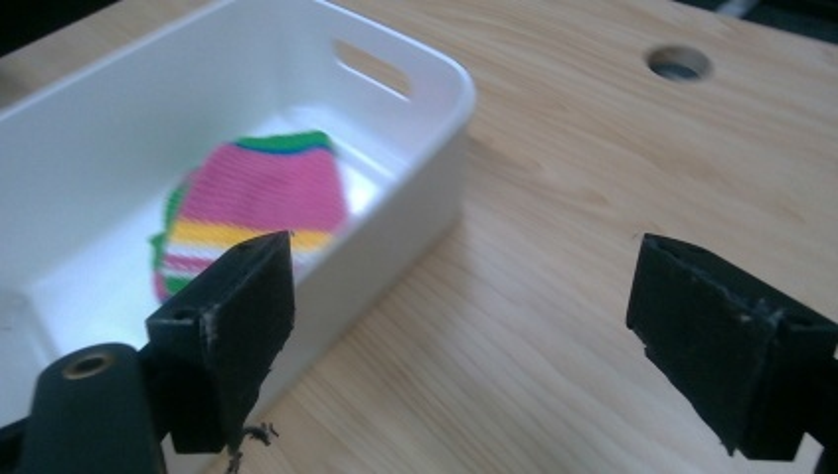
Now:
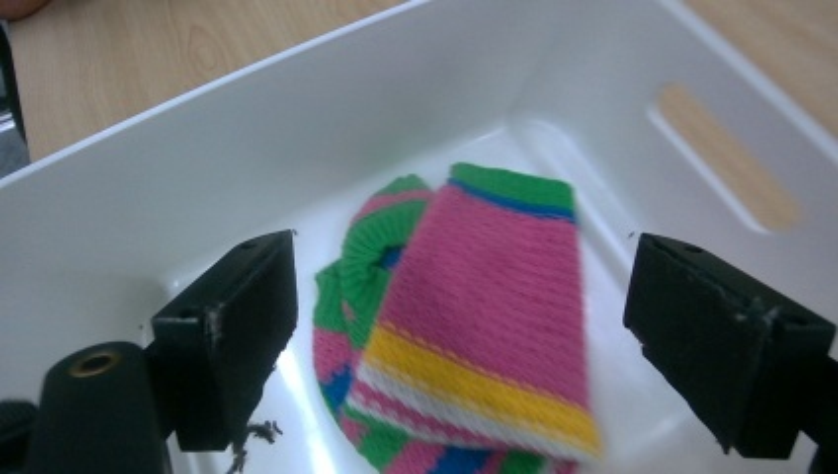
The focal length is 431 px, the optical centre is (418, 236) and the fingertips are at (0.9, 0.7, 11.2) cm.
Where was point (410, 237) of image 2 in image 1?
[195, 182]
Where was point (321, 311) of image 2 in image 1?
[152, 264]
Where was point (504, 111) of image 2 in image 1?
[272, 107]
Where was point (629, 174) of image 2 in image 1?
[358, 113]
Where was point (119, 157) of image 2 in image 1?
out of view
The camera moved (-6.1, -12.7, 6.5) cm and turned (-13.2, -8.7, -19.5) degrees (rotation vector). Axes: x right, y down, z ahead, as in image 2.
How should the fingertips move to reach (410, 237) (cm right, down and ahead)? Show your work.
Match in image 1: (195, 182)
Lens distortion: small
With the camera's turn undone = (195, 182) rotated by (13.2, 8.7, 19.5) degrees = (306, 21)
Shift in y = 21 - 237 = -216 px
Pixels from centre = 21 - 236 = -215 px
Depth = (focal length * move down - pixels from centre * move ahead) / shift = (431 * (-12.7) - (-215) * 6.5) / (-216) = (-5473.7 - (-1397.5)) / (-216) = -4076.2 / (-216) = 18.9 cm
Right of the camera = (x - centre x) * depth / focal length = (410 - 418) * 18.9 / 431 = -0.4 cm
Down from the camera = (y - centre y) * depth / focal length = (237 - 236) * 18.9 / 431 = 0.0 cm
From the fingertips = (right, down, depth) - fingertips = (-0.4, 0.0, 18.9) - (0.9, 0.7, 11.2) = (-1.3, -0.7, 7.7) cm
Between the fingers? no
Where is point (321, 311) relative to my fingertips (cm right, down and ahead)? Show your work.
Match in image 1: (152, 264)
Lens distortion: small
With the camera's turn undone = (152, 264) rotated by (13.2, 8.7, 19.5) degrees = (249, 91)
Shift in y = 91 - 311 = -220 px
Pixels from centre = 91 - 236 = -145 px
Depth = (focal length * move down - pixels from centre * move ahead) / shift = (431 * (-12.7) - (-145) * 6.5) / (-220) = (-5473.7 - (-942.5)) / (-220) = -4531.2 / (-220) = 20.6 cm
Right of the camera = (x - centre x) * depth / focal length = (321 - 418) * 20.6 / 431 = -4.6 cm
Down from the camera = (y - centre y) * depth / focal length = (311 - 236) * 20.6 / 431 = 3.6 cm
From the fingertips = (right, down, depth) - fingertips = (-4.6, 3.6, 20.6) - (0.9, 0.7, 11.2) = (-5.5, 2.9, 9.4) cm
Between the fingers? no
